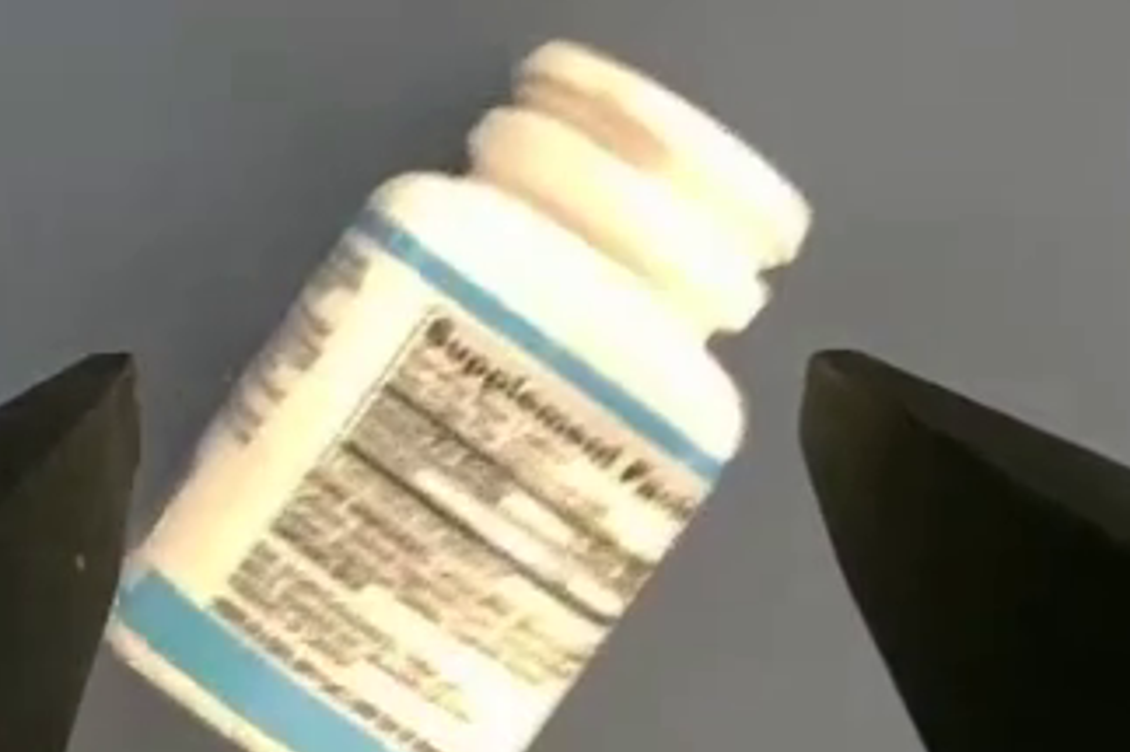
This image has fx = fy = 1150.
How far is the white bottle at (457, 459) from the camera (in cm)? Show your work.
Physical span ≈ 7.9 cm
Opposite edges: (252, 749), (701, 116)
Span in the image = √((701 - 252)² + (749 - 116)²) = 776 px
Distance from the camera = focal length · physical span / span in the image = 1150 · 7.9 / 776 = 11.7 cm
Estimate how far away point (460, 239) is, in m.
0.12
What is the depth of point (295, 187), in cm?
15.7
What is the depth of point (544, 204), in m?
0.12
